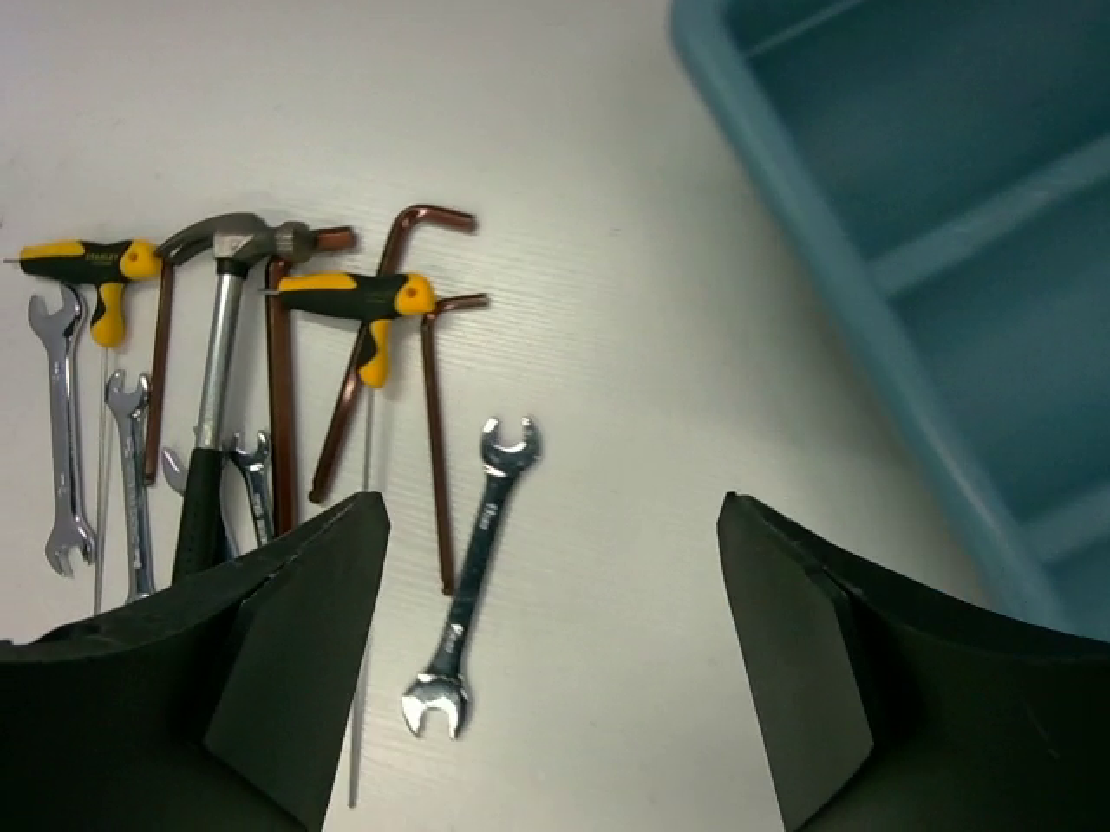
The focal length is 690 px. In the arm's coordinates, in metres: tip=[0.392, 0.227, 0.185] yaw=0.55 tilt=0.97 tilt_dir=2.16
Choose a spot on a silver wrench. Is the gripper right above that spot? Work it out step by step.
Silver wrench: at (474, 579)
Going straight down, the gripper lands at: (580, 500)
Gap right in the image ≈ -0.051 m
Gap up in the image ≈ -0.038 m
Image right, in the arm's axes = (cos(yaw), sin(yaw)) = (cos(0.55), sin(0.55)) = (0.853, 0.523)
Image up, in the arm's axes = (-sin(yaw), cos(yaw)) = (-0.523, 0.853)
Move = gap right * image right + gap up * image up = -0.051 * (0.853, 0.523) + (-0.038) * (-0.523, 0.853) = (-0.024, -0.059) m
Target = tip + move = (0.392, 0.227) + (-0.024, -0.059) = (0.368, 0.168) m
Distance to move = sqrt((-0.024)^2 + (-0.059)^2) = 0.064 m
Lined up (within 0.02 m)? 0.064 >= 0.02, so no
